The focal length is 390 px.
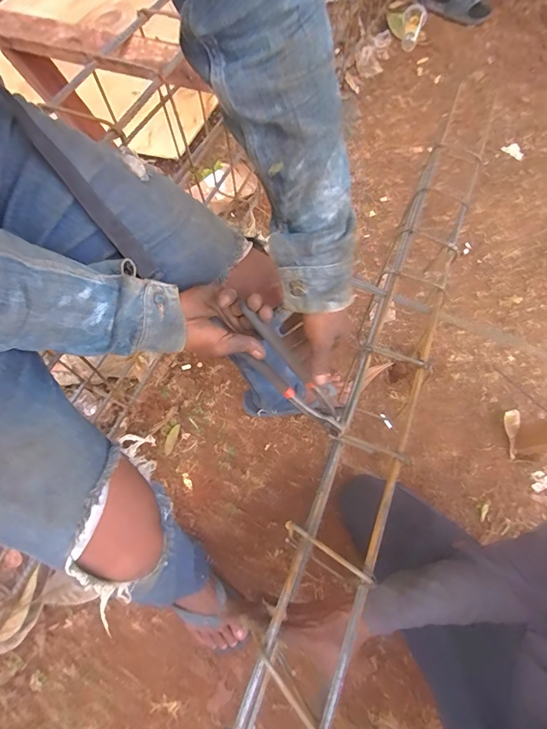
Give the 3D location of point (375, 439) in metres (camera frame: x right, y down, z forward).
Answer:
(0.232, 0.172, 0.878)

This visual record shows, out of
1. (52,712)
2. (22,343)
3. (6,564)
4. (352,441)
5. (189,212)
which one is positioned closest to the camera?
(22,343)

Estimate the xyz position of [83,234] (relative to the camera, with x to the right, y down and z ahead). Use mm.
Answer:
(-191, -131, 388)

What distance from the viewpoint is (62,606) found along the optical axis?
72.3 centimetres

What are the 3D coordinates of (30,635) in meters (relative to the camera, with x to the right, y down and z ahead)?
(-0.439, 0.490, 0.698)

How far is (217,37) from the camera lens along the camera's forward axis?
273mm

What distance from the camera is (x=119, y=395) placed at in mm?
891

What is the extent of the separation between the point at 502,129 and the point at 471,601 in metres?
1.48

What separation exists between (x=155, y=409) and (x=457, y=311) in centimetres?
82.4

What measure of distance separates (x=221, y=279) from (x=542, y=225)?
113.0 centimetres

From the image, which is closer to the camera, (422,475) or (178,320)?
(178,320)

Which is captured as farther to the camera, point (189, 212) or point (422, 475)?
point (422, 475)

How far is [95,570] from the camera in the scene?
0.35m

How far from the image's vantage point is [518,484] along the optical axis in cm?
83.2

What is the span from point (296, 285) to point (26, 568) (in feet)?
2.53

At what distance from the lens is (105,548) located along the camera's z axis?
344 millimetres

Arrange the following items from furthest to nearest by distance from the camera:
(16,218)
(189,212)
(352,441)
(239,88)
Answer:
(352,441) > (189,212) > (16,218) > (239,88)

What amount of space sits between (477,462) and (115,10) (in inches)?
90.10

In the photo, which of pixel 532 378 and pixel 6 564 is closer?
pixel 6 564

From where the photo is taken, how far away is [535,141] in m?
1.27

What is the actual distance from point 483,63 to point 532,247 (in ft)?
3.01

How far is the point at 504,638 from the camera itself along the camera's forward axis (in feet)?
1.61

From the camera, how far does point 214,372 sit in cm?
93.7
